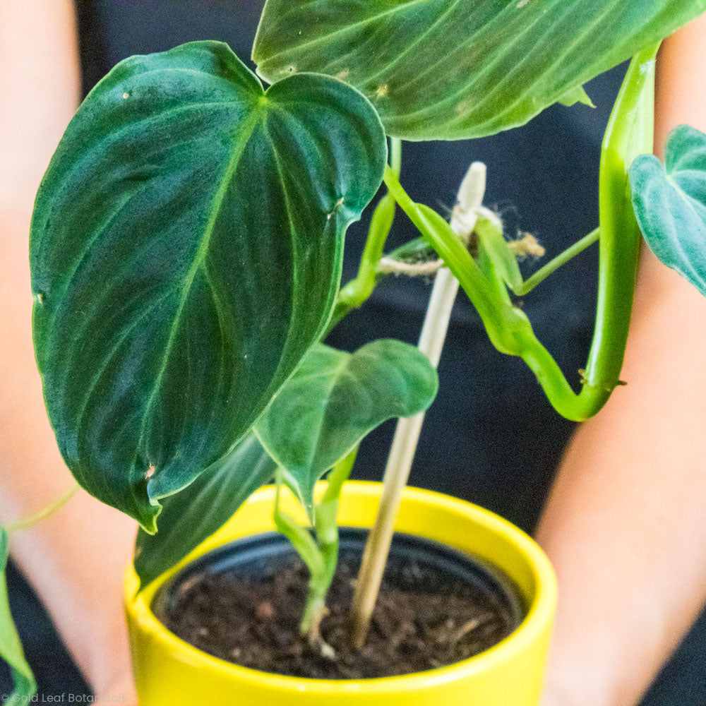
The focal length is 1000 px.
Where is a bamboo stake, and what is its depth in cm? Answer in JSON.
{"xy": [411, 423], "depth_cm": 36.3}
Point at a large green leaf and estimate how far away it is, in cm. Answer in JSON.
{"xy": [189, 260], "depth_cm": 25.6}
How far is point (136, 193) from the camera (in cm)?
25.5
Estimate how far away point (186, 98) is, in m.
0.260
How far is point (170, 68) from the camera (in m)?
0.260
